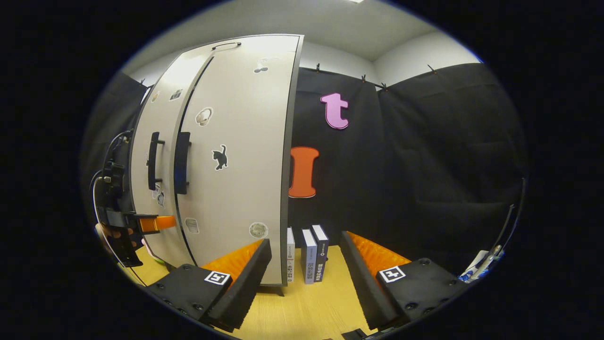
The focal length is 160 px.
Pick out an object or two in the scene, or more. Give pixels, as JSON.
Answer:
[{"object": "wooden table", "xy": [302, 307]}]

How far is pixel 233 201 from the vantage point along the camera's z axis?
0.317 meters

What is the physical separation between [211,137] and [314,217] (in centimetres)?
74.6

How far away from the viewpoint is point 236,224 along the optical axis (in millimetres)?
319

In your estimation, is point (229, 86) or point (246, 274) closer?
point (246, 274)

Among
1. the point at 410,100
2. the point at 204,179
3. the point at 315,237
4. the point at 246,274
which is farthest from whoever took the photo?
the point at 410,100

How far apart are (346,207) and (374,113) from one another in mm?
762

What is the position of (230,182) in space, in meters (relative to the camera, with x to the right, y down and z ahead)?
(-0.166, 0.022, 0.314)

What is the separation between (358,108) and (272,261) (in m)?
1.084

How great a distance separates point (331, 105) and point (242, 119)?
0.738 m

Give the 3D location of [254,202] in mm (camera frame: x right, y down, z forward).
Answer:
(-112, 75, 329)

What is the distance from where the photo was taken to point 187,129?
0.282 metres

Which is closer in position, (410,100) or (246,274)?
(246,274)

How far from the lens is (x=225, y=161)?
0.310 meters

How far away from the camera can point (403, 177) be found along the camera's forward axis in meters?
0.778

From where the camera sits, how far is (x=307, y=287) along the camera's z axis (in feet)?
1.493

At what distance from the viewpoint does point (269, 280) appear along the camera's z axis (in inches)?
13.83

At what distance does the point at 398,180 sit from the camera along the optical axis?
809 millimetres
